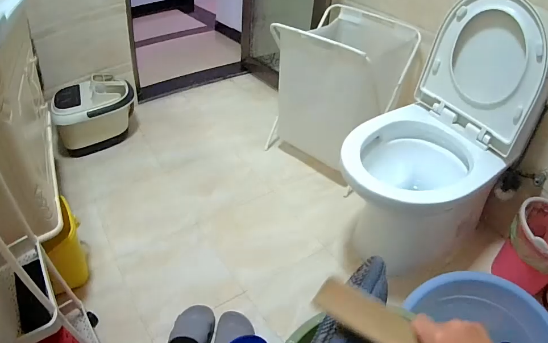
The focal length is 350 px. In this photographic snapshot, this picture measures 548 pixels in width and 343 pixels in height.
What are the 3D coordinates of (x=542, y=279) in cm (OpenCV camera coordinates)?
(90.1, 36.1, 88.5)

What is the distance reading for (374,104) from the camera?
110.4cm

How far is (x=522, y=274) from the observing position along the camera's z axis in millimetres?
943

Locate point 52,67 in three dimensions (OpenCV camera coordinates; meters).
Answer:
(-0.954, -0.447, 1.232)

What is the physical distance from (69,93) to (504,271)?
1.79 m

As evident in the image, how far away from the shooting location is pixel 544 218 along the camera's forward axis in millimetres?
925

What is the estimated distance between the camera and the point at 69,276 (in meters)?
0.78

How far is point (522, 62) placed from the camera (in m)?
0.71

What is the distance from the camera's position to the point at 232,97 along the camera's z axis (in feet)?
5.50

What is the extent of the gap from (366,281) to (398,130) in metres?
0.65

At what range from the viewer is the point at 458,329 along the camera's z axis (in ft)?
0.93

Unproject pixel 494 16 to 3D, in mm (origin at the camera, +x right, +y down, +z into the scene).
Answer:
(581, -439, 748)

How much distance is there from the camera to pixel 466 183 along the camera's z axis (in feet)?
2.56

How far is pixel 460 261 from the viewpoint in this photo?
1.06 metres
